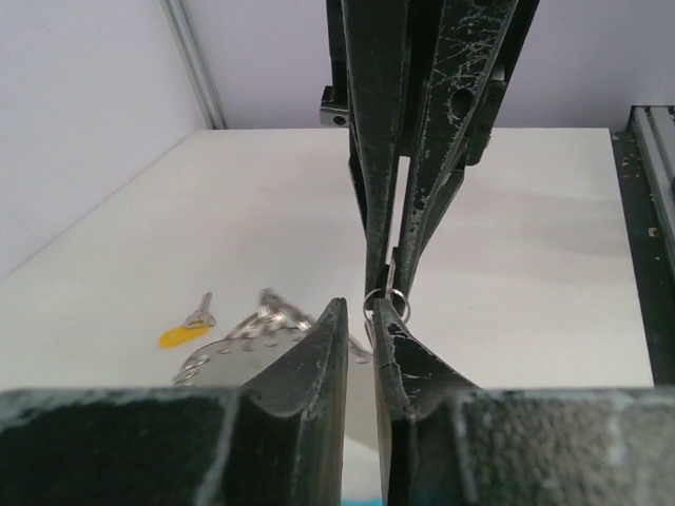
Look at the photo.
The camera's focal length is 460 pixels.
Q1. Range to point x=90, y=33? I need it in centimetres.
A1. ~65.1 centimeters.

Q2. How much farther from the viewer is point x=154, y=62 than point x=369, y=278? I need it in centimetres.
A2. ~59.5 centimeters.

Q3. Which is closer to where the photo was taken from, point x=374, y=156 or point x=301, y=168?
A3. Point x=374, y=156.

